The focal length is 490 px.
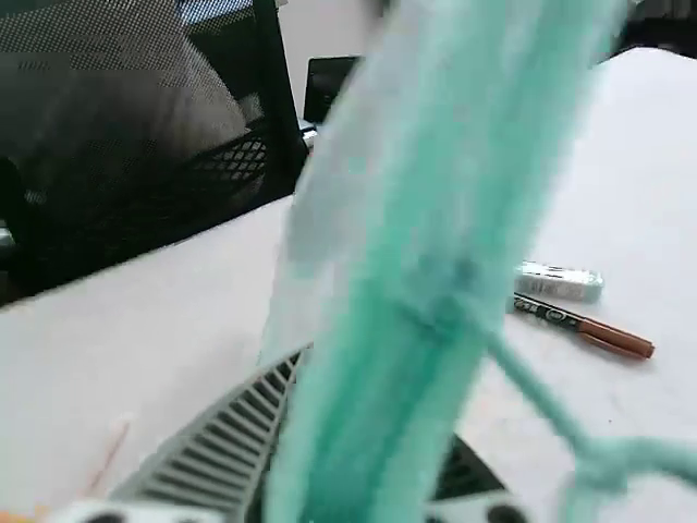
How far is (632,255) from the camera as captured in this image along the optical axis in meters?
0.348

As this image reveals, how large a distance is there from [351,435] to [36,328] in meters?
0.387

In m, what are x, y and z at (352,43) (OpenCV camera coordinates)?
(0.007, -0.846, 1.911)

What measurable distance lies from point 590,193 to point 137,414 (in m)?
0.380

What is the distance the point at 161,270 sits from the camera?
41.6 cm

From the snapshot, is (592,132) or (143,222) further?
(143,222)

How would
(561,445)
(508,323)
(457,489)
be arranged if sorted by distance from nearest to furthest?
(457,489), (561,445), (508,323)

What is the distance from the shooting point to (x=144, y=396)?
1.051ft

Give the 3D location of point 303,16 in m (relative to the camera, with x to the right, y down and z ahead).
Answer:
(-0.169, -0.877, 1.769)

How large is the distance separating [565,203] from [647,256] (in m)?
0.081

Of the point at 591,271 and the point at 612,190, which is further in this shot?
the point at 612,190

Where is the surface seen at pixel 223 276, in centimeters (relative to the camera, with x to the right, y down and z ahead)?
(-10.3, 1.2, 40.0)

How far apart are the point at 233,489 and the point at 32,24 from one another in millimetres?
596

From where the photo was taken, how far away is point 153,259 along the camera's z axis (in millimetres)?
429

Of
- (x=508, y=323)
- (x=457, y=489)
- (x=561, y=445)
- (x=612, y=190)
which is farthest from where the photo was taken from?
(x=612, y=190)

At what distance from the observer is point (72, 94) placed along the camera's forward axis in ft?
1.942

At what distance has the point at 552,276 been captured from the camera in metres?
0.335

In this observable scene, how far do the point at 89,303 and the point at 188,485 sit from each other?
0.365 metres

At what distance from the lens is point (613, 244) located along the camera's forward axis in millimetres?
360

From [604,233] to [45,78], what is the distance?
604mm

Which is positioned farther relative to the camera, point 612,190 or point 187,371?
point 612,190

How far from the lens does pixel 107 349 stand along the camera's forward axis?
1.172ft

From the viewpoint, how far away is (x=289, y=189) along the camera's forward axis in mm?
774
